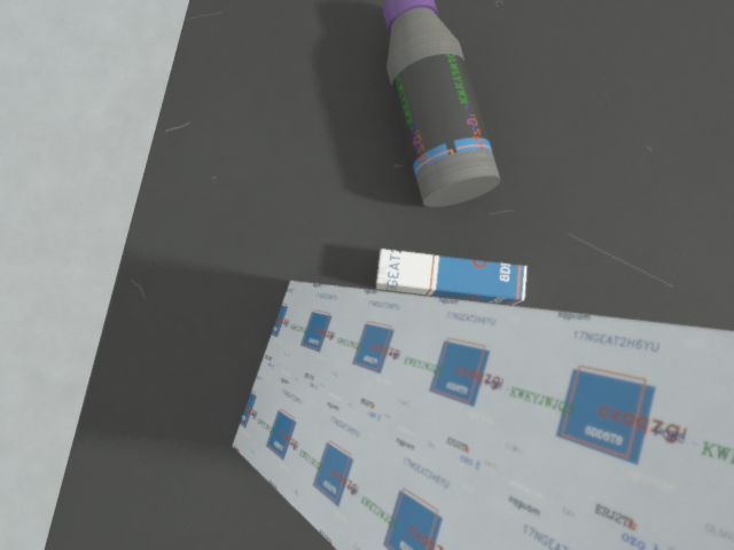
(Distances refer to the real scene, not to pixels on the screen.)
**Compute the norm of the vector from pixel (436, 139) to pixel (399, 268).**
approximately 7.0 centimetres

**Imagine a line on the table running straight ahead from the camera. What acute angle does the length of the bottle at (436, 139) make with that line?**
approximately 9 degrees

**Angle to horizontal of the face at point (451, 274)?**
approximately 0 degrees

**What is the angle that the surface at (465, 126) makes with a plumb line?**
approximately 73 degrees

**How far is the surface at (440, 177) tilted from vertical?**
approximately 54 degrees

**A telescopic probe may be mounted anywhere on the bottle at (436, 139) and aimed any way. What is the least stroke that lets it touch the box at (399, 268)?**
approximately 3.0 centimetres

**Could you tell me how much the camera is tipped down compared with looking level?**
approximately 80 degrees

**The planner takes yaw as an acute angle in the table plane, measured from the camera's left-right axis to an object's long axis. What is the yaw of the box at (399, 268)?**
approximately 7 degrees

